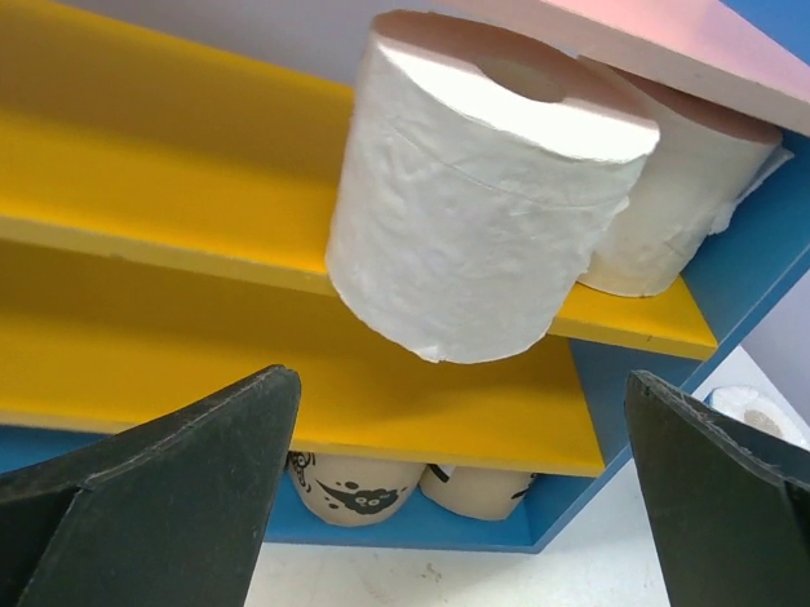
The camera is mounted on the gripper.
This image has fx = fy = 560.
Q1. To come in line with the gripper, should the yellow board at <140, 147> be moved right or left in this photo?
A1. right

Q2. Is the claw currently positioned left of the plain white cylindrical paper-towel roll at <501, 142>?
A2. yes

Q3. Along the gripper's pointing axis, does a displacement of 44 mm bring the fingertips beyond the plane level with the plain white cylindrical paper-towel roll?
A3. no

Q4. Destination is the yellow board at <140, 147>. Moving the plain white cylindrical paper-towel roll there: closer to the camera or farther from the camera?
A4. farther

